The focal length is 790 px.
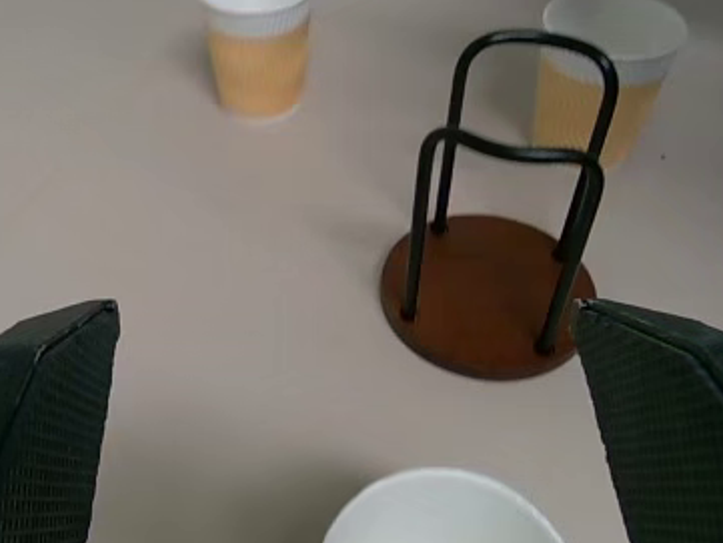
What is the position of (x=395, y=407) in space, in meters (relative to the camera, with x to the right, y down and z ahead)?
(0.014, 0.060, 0.354)

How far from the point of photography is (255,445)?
33.6 centimetres

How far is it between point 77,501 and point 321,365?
0.939 feet

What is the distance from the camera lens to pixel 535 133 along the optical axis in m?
0.467

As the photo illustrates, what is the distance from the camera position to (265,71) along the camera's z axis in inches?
18.53

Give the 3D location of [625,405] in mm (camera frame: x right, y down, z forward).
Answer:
(30, 15, 95)

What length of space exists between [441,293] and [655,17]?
188 mm

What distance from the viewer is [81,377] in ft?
0.277

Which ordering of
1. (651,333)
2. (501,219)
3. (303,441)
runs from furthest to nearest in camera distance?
(501,219), (303,441), (651,333)

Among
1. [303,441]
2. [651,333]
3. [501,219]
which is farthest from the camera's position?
[501,219]

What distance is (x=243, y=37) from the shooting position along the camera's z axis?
452 millimetres

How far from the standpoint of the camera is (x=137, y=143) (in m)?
0.476

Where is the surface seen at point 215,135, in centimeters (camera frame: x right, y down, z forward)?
(-9.0, -8.4, 48.2)

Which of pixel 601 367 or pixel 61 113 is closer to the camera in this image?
pixel 601 367

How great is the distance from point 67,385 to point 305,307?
31.1 centimetres

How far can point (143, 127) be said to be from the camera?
0.486m

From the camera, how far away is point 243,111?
1.617 feet

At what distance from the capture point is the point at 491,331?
37.9cm

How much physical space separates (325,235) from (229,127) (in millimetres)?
113

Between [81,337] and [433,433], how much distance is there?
10.90 inches

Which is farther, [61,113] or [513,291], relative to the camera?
[61,113]

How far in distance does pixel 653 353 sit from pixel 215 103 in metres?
0.451

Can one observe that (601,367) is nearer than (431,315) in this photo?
Yes
